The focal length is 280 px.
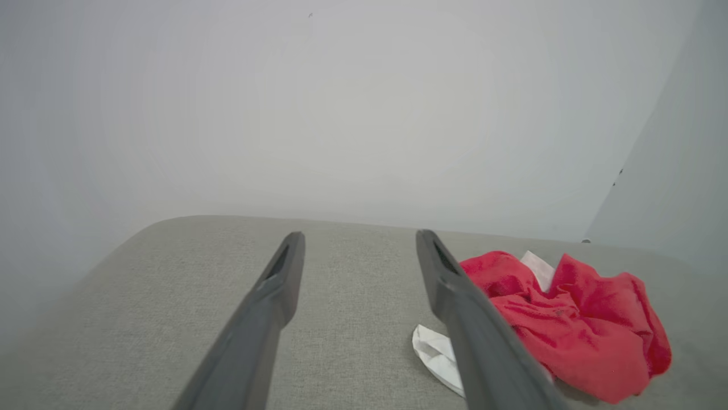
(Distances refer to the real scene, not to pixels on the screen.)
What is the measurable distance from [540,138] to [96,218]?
1.01 m

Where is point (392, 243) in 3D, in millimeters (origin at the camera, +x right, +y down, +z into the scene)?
(46, 70, 420)

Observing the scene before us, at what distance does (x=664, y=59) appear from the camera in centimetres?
57.4

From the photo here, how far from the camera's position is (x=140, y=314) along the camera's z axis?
292mm

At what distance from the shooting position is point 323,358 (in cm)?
25.9

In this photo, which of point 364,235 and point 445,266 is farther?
point 364,235

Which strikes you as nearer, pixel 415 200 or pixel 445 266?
pixel 445 266

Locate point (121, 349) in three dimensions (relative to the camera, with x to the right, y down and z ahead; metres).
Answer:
(-0.230, 0.147, 0.256)

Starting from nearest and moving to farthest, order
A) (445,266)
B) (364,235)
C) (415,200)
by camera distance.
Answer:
1. (445,266)
2. (364,235)
3. (415,200)

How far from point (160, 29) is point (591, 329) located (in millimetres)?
711

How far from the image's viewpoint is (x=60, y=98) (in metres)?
0.49

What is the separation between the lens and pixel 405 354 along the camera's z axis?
0.27 metres

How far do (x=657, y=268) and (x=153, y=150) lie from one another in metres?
0.91

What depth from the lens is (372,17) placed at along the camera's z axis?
1.618 ft

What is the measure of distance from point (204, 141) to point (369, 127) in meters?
0.33

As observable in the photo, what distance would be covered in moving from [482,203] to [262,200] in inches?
20.44

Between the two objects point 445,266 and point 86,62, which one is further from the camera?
point 86,62

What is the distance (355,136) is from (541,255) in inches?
15.45

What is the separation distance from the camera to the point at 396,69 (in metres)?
0.53

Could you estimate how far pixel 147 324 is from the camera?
0.28 metres

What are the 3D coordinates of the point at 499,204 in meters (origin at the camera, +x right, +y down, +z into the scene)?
(0.343, 0.020, 0.692)

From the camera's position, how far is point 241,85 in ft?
1.68

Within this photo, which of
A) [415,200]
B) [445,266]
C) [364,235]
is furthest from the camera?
[415,200]
